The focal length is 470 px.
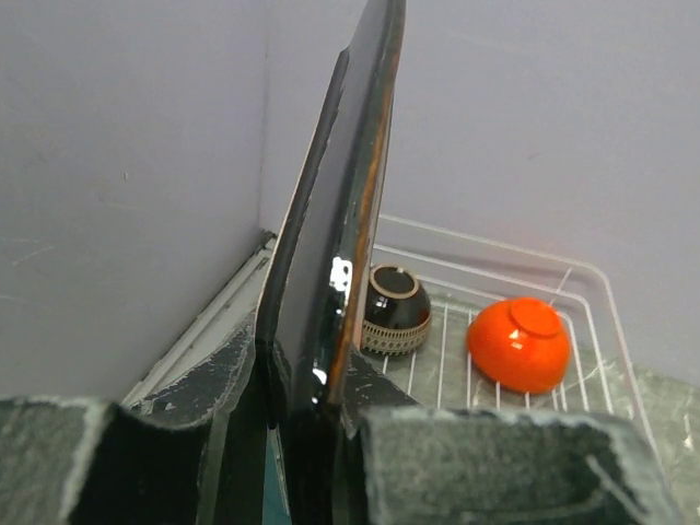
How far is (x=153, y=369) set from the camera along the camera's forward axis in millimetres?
518

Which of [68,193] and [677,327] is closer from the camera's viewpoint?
[68,193]

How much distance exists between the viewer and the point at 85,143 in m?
0.333

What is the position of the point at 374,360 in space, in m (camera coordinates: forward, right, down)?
(0.518, 0.026, 0.107)

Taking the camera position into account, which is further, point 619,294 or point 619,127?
point 619,294

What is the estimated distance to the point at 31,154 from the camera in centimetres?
29.2

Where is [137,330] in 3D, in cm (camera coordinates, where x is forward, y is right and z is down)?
(47.4, -22.1, 7.1)

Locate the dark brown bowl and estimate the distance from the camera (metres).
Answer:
(395, 310), 0.493 metres

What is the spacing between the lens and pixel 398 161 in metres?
0.554

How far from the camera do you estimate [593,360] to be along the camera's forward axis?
0.587m

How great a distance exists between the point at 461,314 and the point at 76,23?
489mm

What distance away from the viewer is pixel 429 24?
0.462 metres

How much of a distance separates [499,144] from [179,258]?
36.1 centimetres

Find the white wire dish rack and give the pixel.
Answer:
(511, 252)

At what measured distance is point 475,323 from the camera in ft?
1.758

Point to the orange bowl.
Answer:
(518, 345)

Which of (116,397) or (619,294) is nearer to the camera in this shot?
(116,397)

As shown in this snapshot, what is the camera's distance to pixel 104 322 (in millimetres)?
419

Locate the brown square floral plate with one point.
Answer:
(338, 219)

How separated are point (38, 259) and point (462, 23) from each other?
0.418 meters

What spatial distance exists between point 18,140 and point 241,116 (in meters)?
0.278
